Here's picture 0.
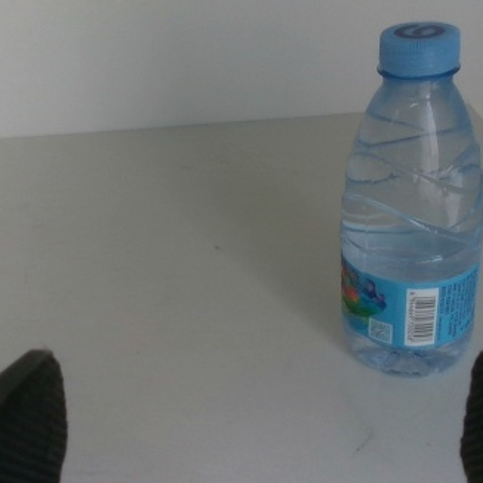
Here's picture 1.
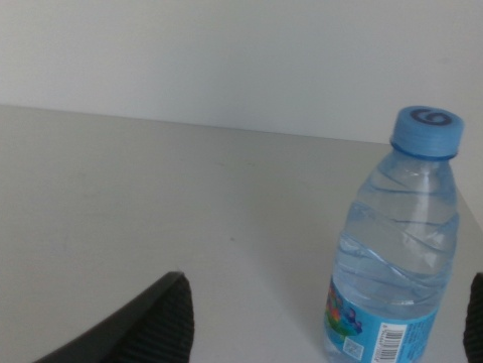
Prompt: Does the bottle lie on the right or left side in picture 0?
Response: Right.

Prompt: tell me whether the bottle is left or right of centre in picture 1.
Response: Right.

